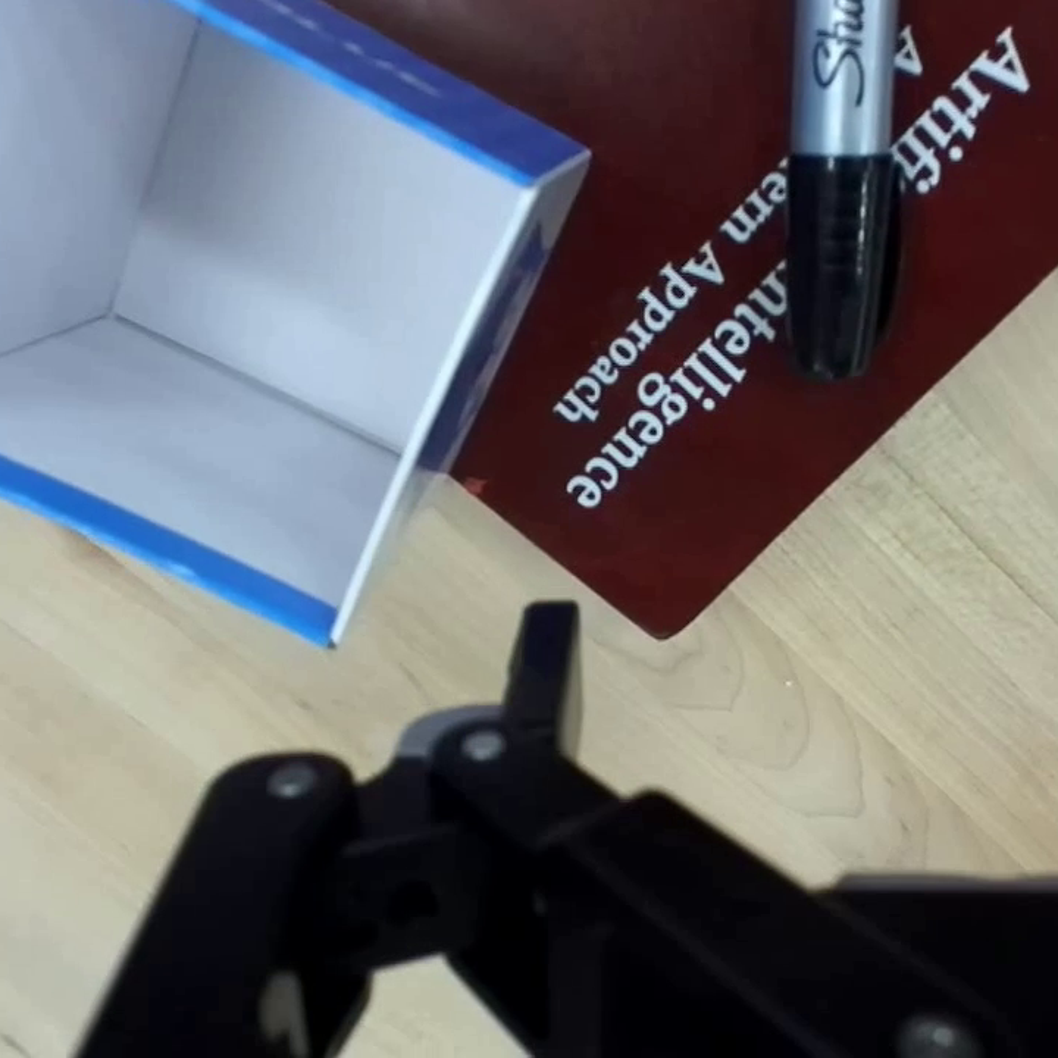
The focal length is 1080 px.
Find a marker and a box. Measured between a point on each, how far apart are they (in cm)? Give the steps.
Marker: at (842, 193), depth: about 22.8 cm
Box: at (210, 296), depth: about 25.8 cm
Difference across the image: about 14.7 cm
Depth difference = 25.8 - 22.8 = 3.0 cm
Straight-line distance = sqrt(difference across the image^2 + depth difference^2) = sqrt(14.7^2 + 3.0^2) = 15.0 cm
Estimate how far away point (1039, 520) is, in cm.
31.8
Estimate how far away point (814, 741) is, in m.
0.348
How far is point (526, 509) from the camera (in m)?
0.280
